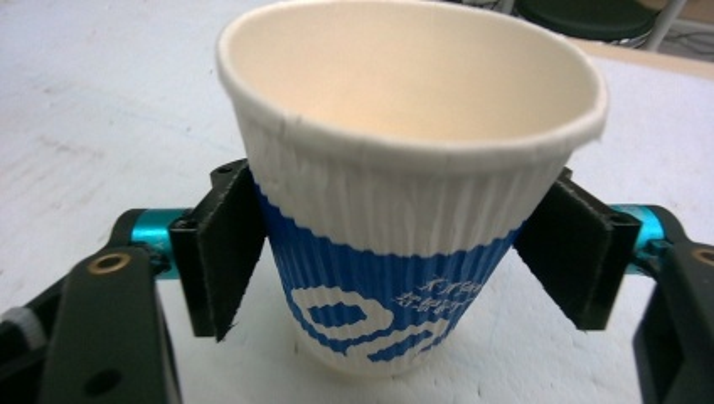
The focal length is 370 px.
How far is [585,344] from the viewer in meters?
0.125

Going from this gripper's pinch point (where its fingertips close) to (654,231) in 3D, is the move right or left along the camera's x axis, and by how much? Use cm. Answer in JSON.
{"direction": "right", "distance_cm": 5.4}

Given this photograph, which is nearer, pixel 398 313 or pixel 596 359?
pixel 398 313

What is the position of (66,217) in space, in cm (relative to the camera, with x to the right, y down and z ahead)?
(-13.2, 0.7, 16.5)

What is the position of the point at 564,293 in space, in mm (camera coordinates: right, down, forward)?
(49, 21, 85)

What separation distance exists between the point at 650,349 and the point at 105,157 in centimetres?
23.4

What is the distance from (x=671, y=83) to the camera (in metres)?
0.237

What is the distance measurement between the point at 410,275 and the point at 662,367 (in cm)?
5.0

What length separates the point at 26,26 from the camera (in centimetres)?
31.2

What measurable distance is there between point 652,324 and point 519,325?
2.42 inches

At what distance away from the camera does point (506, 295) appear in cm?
13.7

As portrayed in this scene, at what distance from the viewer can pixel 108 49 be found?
282 millimetres

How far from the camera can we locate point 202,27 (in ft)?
1.002

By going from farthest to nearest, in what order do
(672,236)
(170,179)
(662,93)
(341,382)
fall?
(662,93) > (170,179) > (341,382) > (672,236)

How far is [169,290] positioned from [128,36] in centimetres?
26.2

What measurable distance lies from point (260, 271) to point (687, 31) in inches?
71.44

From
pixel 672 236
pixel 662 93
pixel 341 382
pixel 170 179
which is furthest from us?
pixel 662 93

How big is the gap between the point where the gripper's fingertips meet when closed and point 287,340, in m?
0.054

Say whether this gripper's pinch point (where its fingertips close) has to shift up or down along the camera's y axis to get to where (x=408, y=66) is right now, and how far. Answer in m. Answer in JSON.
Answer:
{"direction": "up", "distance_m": 0.047}

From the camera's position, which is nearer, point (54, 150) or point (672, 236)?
point (672, 236)

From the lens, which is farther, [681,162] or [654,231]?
[681,162]

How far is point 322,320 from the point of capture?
87mm

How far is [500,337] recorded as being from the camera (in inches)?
4.99

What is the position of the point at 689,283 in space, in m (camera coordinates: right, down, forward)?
(0.056, 0.014, 0.061)

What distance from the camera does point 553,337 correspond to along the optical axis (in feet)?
0.414

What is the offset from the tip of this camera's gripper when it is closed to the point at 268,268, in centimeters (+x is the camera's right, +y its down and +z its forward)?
(-4.4, 1.8, 3.4)

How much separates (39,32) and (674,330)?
43.2 centimetres
